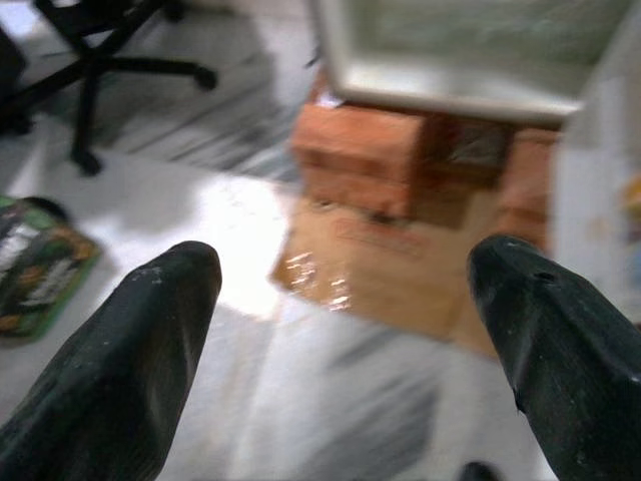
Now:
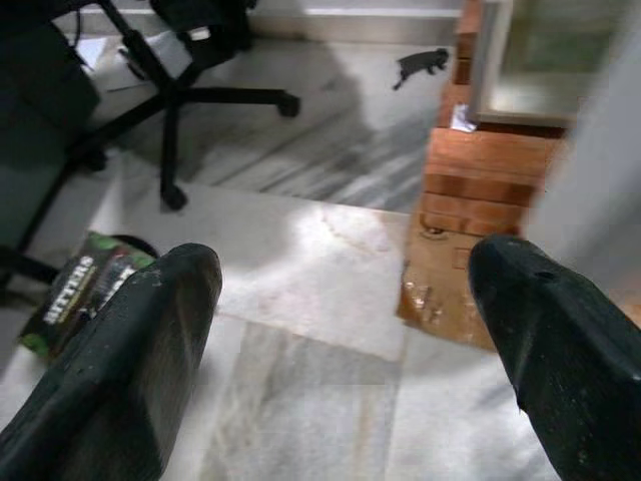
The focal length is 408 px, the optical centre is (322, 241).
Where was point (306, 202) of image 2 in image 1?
[212, 172]
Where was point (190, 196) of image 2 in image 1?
[107, 163]
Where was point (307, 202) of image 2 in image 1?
[212, 172]
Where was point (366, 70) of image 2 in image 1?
[283, 46]
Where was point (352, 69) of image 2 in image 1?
[271, 45]
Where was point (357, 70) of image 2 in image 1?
[276, 47]
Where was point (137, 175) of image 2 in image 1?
[61, 141]
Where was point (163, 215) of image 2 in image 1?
[80, 181]
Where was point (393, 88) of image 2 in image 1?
[306, 66]
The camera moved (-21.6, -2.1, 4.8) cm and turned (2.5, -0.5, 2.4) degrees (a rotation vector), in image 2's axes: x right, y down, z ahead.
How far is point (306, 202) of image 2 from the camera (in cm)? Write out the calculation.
In image 1: (212, 172)
Lens distortion: small
Corrected for the turn = (212, 172) rotated by (-2.5, 0.5, -2.4) degrees = (214, 195)
Shift in x = 214 - 306 = -92 px
Pixels from centre = 214 - 322 = -108 px
Depth = (focal length * move right - pixels from centre * move ahead) / shift = (408 * (-21.6) - (-108) * 4.8) / (-92) = (-8812.8 - (-518.4)) / (-92) = -8294.4 / (-92) = 90.2 cm
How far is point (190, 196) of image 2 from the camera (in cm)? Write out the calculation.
In image 1: (107, 163)
Lens distortion: small
Corrected for the turn = (107, 163) rotated by (-2.5, 0.5, -2.4) degrees = (110, 190)
Shift in x = 110 - 190 = -80 px
Pixels from centre = 110 - 322 = -212 px
Depth = (focal length * move right - pixels from centre * move ahead) / shift = (408 * (-21.6) - (-212) * 4.8) / (-80) = (-8812.8 - (-1017.6)) / (-80) = -7795.2 / (-80) = 97.4 cm
